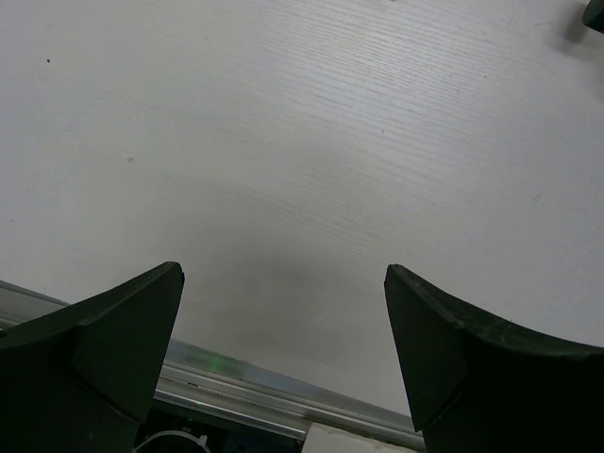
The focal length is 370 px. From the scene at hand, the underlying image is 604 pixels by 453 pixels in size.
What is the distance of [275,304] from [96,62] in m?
0.224

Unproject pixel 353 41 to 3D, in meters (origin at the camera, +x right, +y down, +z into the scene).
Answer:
(0.040, -0.129, 0.252)

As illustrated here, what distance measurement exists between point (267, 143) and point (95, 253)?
16.6 cm

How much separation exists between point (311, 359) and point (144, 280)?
213 millimetres

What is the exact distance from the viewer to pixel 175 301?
0.145m

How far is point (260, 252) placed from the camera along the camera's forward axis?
0.288 metres

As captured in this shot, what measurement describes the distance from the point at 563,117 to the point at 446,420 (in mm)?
254

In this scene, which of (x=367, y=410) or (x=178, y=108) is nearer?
(x=178, y=108)

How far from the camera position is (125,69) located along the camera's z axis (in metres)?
0.266

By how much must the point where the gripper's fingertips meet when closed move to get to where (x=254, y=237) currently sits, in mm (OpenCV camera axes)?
(-26, -11, 136)

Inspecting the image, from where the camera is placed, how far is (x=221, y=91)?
26.4 centimetres

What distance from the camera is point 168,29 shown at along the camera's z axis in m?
0.258

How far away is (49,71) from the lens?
27.0cm

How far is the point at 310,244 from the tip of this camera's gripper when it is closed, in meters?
0.136

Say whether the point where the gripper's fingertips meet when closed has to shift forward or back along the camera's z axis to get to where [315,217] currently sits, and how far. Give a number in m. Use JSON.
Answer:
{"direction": "forward", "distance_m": 0.130}

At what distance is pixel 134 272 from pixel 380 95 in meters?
0.233

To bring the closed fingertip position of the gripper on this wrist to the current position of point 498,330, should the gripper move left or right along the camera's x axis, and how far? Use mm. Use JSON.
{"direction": "right", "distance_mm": 50}

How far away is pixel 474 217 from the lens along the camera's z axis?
0.890 feet

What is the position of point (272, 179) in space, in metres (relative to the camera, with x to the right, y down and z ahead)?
(-0.017, -0.037, 0.275)

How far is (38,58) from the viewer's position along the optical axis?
26.9 cm

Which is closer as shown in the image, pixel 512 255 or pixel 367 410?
pixel 512 255

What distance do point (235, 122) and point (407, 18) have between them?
0.136 m

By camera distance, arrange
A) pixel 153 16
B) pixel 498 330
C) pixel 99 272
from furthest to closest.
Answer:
pixel 99 272
pixel 153 16
pixel 498 330

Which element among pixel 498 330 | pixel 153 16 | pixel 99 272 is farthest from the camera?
pixel 99 272

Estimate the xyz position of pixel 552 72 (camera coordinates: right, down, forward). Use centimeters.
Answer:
(17.4, -10.7, 24.7)

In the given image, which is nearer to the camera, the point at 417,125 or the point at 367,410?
the point at 417,125

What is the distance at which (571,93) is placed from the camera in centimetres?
25.0
